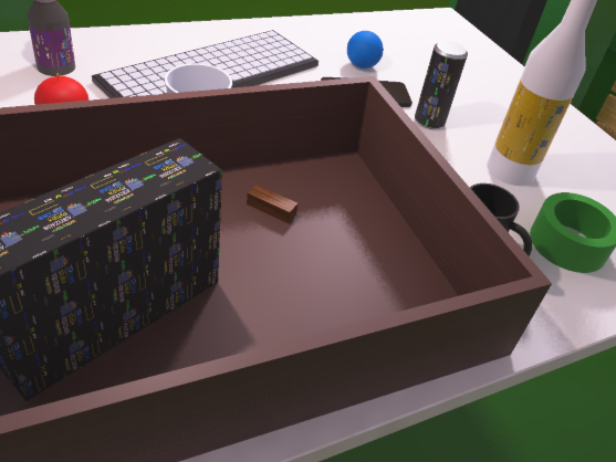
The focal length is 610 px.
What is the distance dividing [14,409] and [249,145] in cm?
42.7

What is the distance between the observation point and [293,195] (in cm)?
82.3

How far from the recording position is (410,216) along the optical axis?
796mm

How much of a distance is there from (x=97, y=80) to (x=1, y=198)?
27.7cm

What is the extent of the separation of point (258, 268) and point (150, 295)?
14.4cm

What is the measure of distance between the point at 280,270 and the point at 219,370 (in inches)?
9.95

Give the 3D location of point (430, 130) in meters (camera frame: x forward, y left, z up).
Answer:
(0.986, -0.200, 0.163)

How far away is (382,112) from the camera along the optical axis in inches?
32.23

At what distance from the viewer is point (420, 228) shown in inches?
30.65

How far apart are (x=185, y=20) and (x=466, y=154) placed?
1.93 m

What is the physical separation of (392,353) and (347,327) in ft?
0.21

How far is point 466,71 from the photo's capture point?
1.16 metres

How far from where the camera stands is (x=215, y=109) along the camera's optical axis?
0.78 m

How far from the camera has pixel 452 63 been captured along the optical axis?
904 mm

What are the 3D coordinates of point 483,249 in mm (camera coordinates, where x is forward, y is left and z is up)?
(662, -193, -20)

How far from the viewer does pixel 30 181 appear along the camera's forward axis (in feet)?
2.46

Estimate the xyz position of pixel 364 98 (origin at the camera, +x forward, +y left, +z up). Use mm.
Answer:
(853, -79, 186)

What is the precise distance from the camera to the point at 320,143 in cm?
87.9
